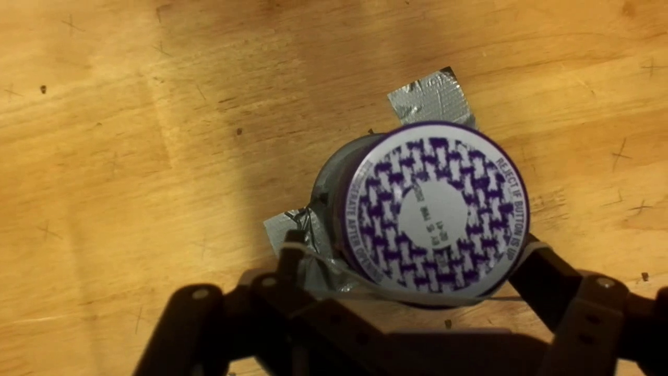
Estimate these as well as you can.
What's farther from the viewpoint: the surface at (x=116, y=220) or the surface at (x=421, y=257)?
the surface at (x=116, y=220)
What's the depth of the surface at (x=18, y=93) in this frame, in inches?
10.8 in
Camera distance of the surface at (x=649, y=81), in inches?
10.5 in
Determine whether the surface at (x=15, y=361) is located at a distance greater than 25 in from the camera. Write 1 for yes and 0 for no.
0
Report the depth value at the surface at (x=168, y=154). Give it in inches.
10.7 in
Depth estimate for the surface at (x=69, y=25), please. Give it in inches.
10.8 in
